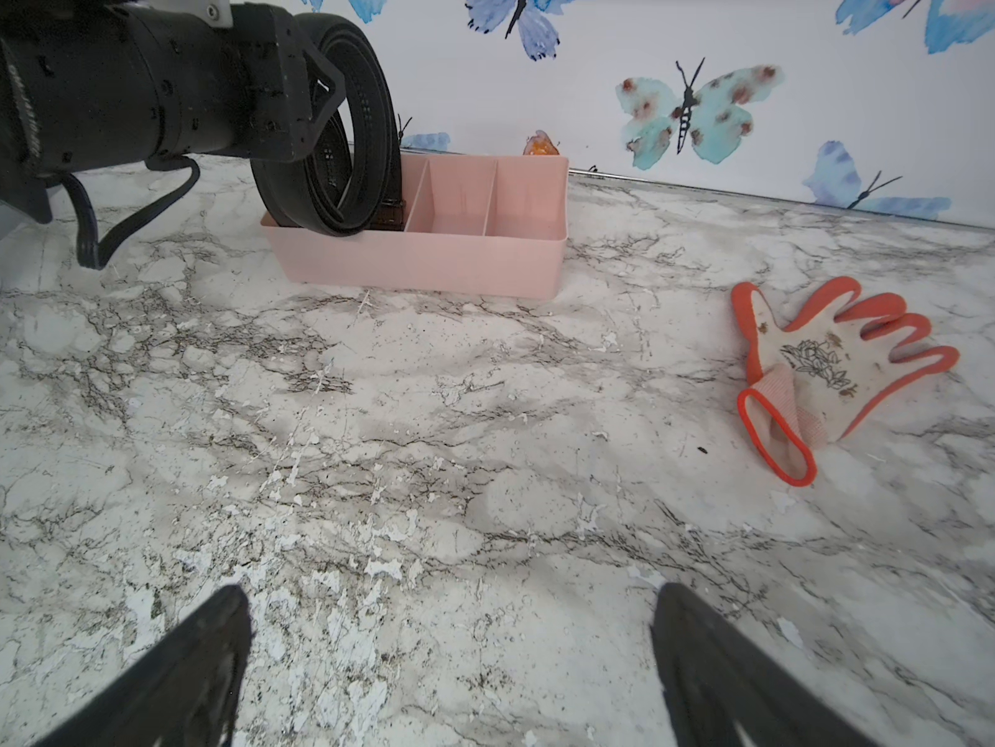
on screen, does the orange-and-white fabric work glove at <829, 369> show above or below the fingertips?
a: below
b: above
b: above
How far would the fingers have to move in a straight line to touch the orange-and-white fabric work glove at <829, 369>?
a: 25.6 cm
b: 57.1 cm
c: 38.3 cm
c: 38.3 cm
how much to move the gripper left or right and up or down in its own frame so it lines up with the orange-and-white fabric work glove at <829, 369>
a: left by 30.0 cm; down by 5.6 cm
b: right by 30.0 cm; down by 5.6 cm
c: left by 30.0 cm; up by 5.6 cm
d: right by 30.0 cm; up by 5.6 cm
b: right by 30.0 cm; down by 5.6 cm
